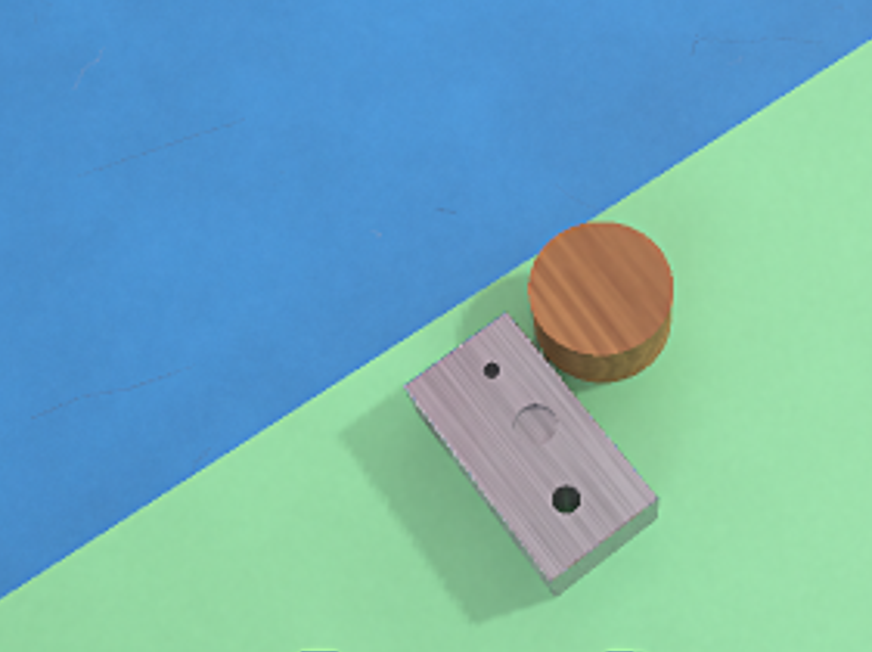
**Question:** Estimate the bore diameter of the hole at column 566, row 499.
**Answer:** 0.7 cm

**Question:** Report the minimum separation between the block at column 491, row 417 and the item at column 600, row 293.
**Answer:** 0.4 cm

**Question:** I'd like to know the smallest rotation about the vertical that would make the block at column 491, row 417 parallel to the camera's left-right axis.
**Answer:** 55 degrees

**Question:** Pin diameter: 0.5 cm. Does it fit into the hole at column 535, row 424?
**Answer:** Yes

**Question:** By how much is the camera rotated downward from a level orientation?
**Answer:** 67 degrees

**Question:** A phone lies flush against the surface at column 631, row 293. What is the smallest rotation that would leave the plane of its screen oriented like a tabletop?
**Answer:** 0 degrees

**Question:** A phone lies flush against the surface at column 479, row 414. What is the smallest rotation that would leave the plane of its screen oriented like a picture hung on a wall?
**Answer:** 90 degrees

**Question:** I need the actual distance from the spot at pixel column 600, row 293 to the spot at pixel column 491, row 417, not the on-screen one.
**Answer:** 4.3 cm

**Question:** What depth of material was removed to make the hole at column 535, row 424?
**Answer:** 0.3 cm

